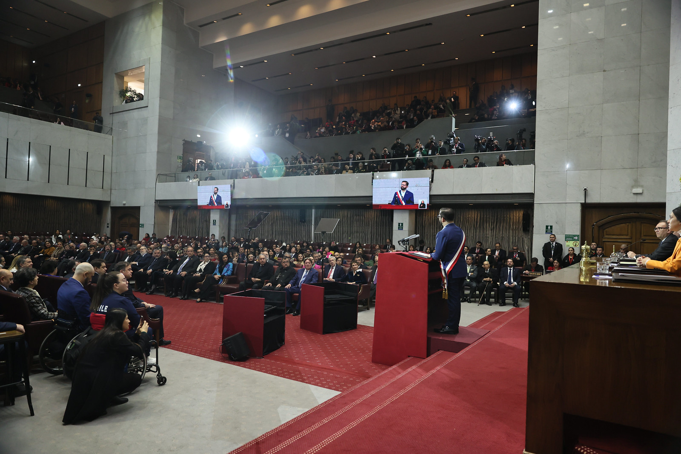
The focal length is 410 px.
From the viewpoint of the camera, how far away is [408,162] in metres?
13.1

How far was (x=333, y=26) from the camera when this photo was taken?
57.2 feet

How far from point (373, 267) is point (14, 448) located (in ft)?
24.1

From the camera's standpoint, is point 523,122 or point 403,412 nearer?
point 403,412

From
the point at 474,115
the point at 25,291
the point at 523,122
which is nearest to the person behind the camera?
the point at 25,291

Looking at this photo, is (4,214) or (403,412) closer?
(403,412)

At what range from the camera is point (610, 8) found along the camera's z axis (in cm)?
1010

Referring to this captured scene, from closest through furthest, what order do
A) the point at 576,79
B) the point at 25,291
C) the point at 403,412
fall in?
the point at 403,412
the point at 25,291
the point at 576,79

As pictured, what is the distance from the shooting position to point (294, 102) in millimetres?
25516

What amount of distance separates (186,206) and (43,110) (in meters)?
9.03

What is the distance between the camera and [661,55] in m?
9.61

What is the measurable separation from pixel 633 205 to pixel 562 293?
406 inches

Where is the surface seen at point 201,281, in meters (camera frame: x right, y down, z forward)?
(-3.26, 1.29, 9.59)

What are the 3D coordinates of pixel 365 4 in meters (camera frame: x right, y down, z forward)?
(0.97, -8.71, 15.97)

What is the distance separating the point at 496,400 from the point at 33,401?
3875mm

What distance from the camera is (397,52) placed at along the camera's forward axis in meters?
19.0

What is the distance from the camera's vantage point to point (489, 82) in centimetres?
2002

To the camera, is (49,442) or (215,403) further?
(215,403)

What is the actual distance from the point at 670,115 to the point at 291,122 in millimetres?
16813

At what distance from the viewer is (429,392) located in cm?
278

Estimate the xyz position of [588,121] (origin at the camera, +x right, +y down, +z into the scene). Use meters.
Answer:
(6.23, -2.65, 10.28)

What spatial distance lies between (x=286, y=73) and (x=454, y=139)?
12.4m

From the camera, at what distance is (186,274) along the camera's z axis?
970 centimetres
